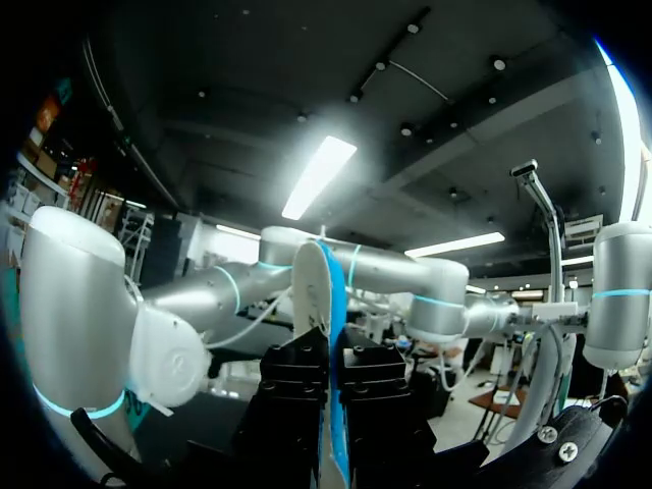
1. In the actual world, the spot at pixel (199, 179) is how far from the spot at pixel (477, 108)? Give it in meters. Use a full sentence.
The actual distance between the spot at pixel (199, 179) and the spot at pixel (477, 108) is close to 4.68 metres.
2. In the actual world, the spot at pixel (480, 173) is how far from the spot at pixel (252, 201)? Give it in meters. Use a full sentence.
The actual distance between the spot at pixel (480, 173) and the spot at pixel (252, 201) is close to 4.15 metres.
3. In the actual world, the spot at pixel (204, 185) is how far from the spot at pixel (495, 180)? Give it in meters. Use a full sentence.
The actual distance between the spot at pixel (204, 185) and the spot at pixel (495, 180) is close to 5.21 metres.
